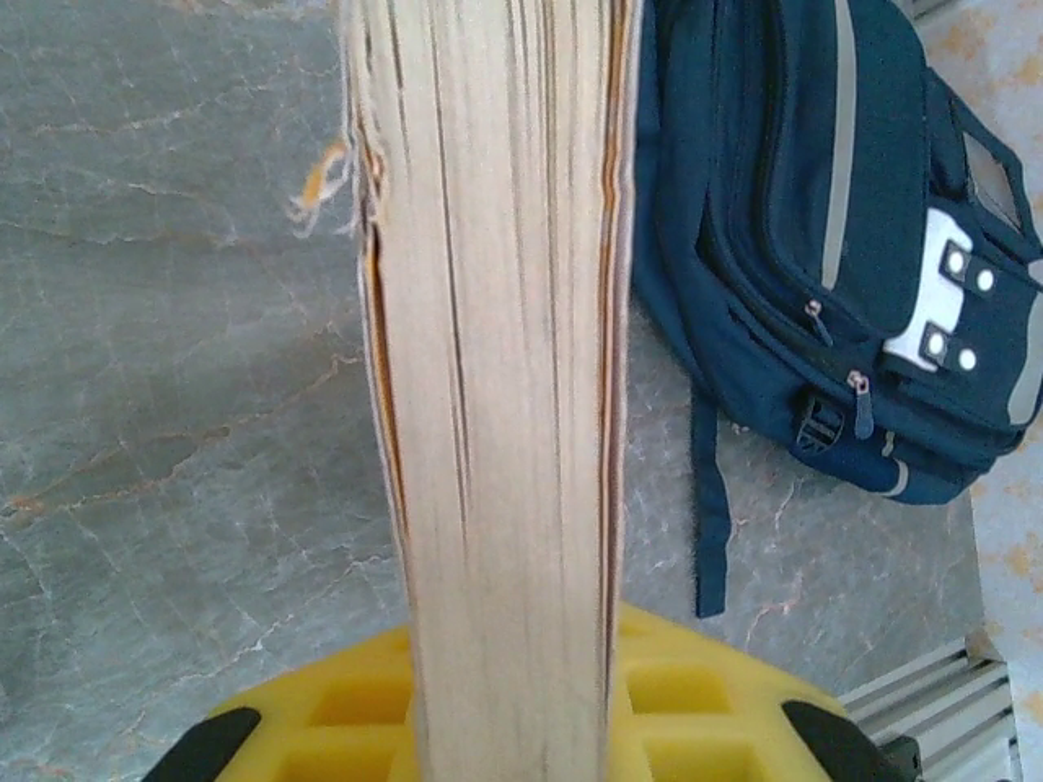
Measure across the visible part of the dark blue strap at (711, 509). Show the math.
Real size ≈ 13.9 cm
Edge pixels: (709, 397), (714, 614)
Size in pixels = √((714 - 709)² + (614 - 397)²) = 217 px
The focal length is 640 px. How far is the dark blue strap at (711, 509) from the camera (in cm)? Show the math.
Distance from the camera = focal length × real size / size in pixels = 640 × 13.9 / 217 = 41.0 cm
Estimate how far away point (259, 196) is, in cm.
27.5
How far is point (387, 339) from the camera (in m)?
0.050
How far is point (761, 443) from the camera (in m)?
0.456
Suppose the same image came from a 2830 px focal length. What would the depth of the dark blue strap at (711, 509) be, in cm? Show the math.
Distance from the camera = focal length × real size / size in pixels = 2830 × 13.9 / 217 = 181.3 cm
